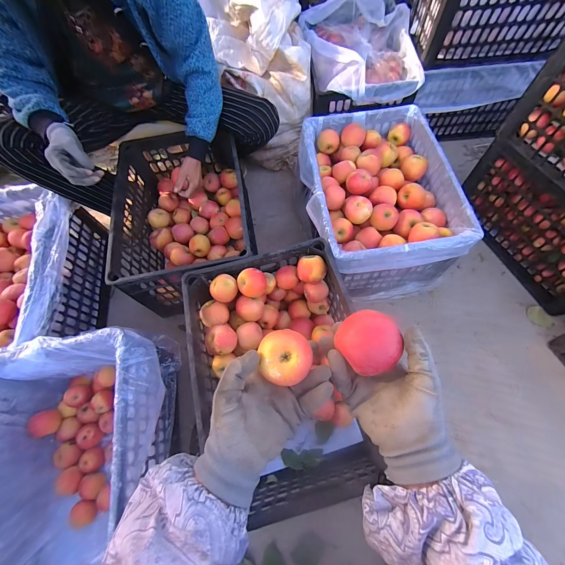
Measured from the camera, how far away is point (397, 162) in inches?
32.86

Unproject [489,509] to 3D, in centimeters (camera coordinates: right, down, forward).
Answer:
(16.4, 18.0, 21.5)

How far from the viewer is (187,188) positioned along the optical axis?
81.6cm

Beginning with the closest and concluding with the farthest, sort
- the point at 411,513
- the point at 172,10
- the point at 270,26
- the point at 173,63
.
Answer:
the point at 411,513 → the point at 172,10 → the point at 173,63 → the point at 270,26

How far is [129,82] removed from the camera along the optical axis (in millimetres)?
768

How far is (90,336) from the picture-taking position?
1.884ft

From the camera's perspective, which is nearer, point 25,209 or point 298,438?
point 298,438

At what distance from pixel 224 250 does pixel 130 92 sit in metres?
0.53

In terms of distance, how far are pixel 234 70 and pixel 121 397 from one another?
1.05 meters

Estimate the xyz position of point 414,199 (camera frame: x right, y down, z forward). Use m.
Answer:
(0.350, -0.219, 0.718)

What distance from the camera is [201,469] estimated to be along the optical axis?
26.6 cm

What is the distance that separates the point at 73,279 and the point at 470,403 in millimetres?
1139

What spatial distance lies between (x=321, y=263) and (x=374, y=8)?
106.8cm

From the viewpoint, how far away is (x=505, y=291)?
2.782 feet

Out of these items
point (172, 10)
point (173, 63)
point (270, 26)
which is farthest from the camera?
point (270, 26)

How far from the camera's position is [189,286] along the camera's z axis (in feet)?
2.04

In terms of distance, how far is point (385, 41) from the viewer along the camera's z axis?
100.4 cm

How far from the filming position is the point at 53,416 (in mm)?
683

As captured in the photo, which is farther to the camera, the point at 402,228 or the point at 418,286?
the point at 418,286

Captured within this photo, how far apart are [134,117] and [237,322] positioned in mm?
794

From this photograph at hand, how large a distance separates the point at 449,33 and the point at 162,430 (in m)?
1.37

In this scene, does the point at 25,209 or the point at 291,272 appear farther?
the point at 25,209

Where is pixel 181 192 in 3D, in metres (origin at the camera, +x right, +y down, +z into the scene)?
(-0.303, -0.271, 0.818)
